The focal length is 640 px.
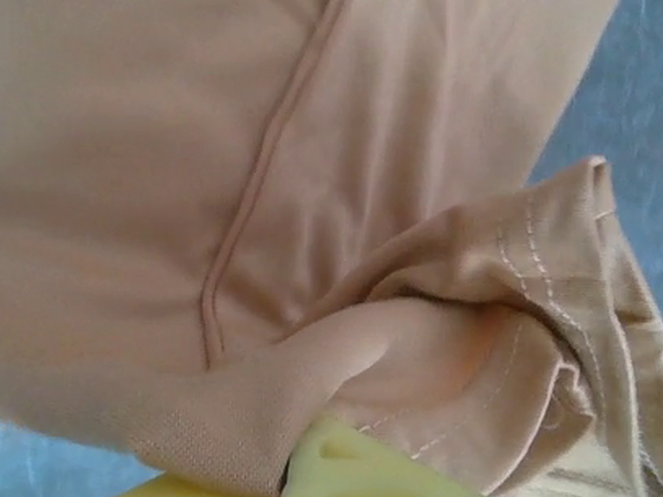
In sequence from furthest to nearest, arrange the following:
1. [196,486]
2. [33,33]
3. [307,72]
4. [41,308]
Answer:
[307,72]
[41,308]
[33,33]
[196,486]

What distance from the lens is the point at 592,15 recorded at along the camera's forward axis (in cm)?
26.0

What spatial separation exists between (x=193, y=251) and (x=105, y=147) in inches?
1.75

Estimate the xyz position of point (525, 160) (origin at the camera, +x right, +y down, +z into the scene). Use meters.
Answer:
(0.080, -0.037, 0.272)

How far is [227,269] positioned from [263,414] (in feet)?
0.442

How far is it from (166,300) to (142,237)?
0.024 meters

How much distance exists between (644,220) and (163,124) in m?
0.258

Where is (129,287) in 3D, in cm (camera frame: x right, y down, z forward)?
(-6.3, 1.2, 19.6)

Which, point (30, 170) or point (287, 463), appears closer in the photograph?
point (287, 463)

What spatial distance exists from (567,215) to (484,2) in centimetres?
13.7

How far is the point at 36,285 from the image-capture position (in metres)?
0.179

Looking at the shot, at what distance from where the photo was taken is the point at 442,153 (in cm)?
24.7

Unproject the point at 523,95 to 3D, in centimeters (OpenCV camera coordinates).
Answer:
(7.5, -6.0, 25.7)

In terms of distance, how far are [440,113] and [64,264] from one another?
0.141 meters

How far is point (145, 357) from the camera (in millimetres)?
202

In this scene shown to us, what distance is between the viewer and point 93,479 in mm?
219

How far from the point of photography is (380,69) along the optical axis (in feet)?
0.707

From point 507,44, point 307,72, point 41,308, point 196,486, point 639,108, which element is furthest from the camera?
point 639,108

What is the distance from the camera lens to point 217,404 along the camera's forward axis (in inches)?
3.07

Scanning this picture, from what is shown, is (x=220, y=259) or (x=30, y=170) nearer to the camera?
(x=30, y=170)

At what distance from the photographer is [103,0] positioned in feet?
0.529

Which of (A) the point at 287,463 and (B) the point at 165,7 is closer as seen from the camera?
(A) the point at 287,463

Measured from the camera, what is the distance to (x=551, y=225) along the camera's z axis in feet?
0.395
